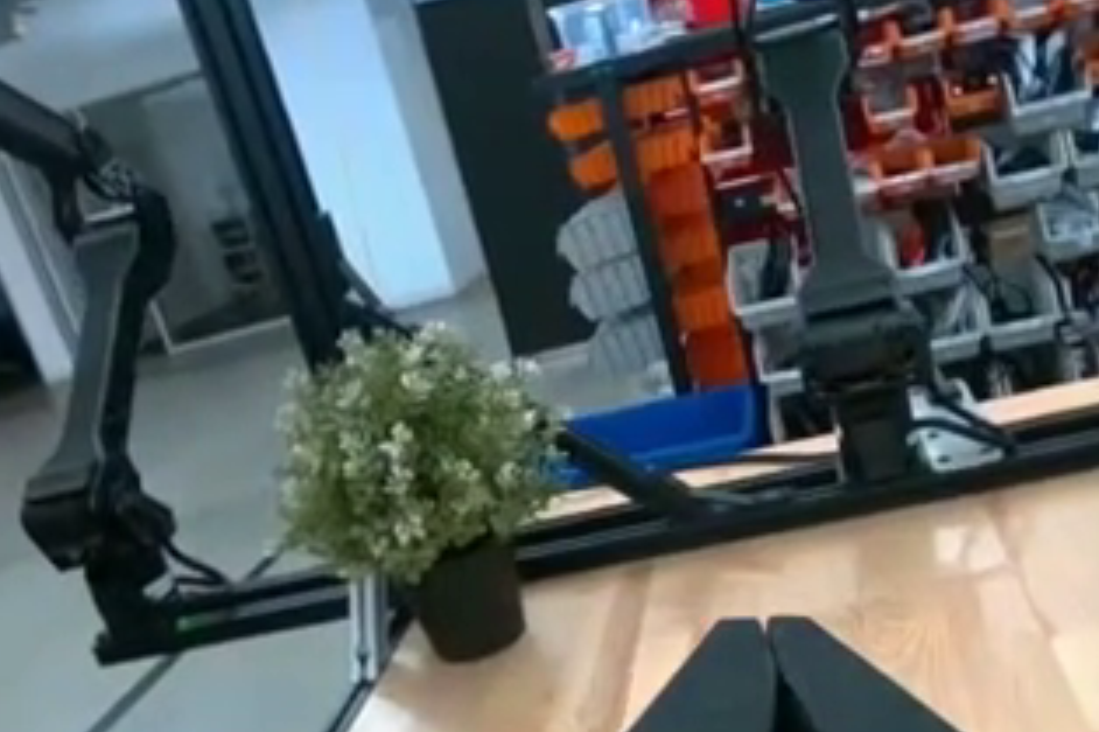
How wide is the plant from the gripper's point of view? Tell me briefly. Maybe 6.2in.
